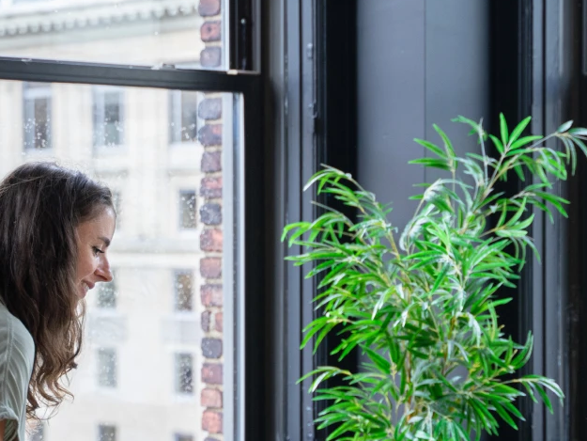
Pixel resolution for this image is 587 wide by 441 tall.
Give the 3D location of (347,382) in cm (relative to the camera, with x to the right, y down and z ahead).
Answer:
(17, 52, 449)

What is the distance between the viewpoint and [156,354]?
4.49 meters

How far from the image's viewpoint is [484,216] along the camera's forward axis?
4.02 m

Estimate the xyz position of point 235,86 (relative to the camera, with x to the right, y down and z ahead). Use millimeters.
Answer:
(-191, -439, 4631)

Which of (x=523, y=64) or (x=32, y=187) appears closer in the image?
(x=32, y=187)

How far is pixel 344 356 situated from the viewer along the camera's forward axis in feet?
13.8

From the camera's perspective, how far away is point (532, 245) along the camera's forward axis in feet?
12.8

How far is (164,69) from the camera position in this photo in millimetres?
4481

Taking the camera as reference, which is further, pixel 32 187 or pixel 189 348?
pixel 189 348

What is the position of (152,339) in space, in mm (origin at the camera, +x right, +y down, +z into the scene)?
(-449, 380, 4485)

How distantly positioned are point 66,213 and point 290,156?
2.20m

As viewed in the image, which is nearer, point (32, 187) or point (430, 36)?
point (32, 187)

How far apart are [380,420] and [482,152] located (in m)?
0.94

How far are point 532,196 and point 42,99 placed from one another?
4.92ft

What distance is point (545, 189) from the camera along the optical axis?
4.41 meters

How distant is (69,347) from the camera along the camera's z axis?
249 cm

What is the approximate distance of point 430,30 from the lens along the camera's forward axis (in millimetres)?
4374

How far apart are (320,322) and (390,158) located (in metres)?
0.64

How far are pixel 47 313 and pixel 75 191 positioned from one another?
0.23m

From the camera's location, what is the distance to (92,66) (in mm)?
4322

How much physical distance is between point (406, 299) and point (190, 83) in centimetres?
111
